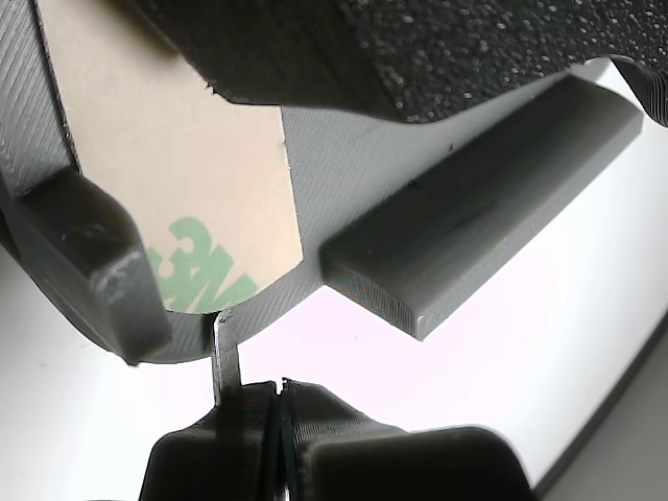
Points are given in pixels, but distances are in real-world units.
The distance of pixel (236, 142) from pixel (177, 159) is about 0.01 m.
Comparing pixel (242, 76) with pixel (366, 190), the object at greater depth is pixel (366, 190).
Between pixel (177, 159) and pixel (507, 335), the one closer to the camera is pixel (177, 159).
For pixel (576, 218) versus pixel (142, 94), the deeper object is pixel (576, 218).
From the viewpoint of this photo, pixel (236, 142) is 0.09 m away.
